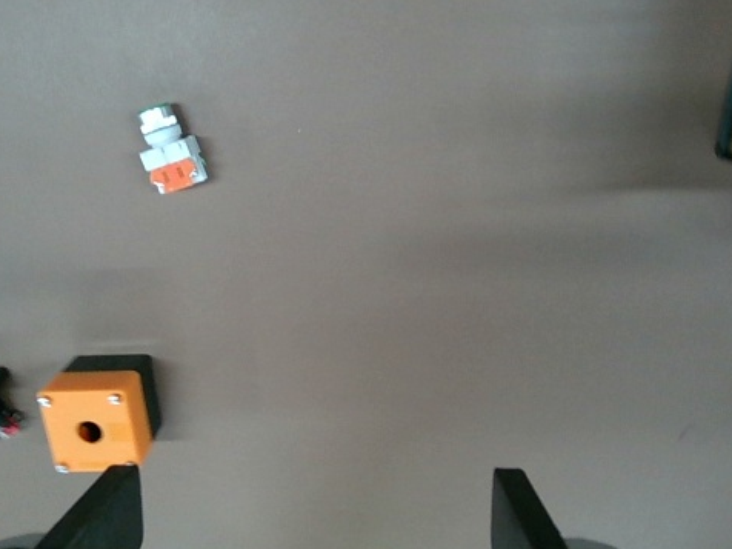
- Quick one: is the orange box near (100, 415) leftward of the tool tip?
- Yes.
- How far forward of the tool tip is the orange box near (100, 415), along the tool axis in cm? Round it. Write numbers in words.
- Thirty-one centimetres.
